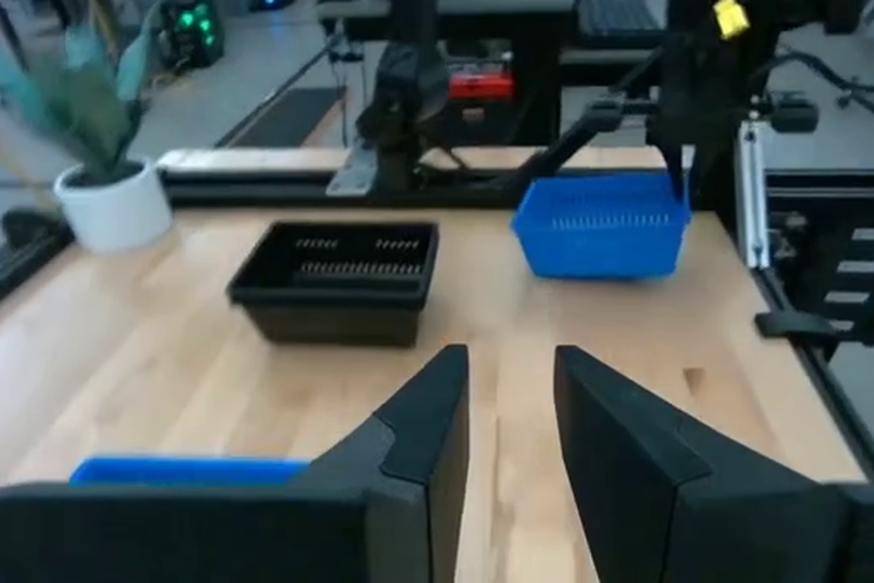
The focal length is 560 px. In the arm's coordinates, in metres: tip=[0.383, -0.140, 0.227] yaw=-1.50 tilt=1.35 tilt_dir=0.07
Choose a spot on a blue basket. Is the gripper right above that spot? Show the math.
Blue basket: pixel (599, 226)
Where the gripper would land: below the image
Gap right in the image ≈ 0.112 m
Gap up in the image ≈ 0.348 m
Image right, in the arm's axes = (cos(yaw), sin(yaw)) = (cos(-1.50), sin(-1.50)) = (0.071, -0.997)
Image up, in the arm's axes = (-sin(yaw), cos(yaw)) = (0.997, 0.071)
Move = gap right × image right + gap up × image up = 0.112 × (0.071, -0.997) + 0.348 × (0.997, 0.071) = (0.355, -0.087) m
Goal = tip + move = (0.383, -0.140) + (0.355, -0.087) = (0.738, -0.227) m
Length of the move = √(0.355² + (-0.087)²) = 0.366 m
Lined up (within 0.02 m)? 0.366 ≥ 0.02, so no
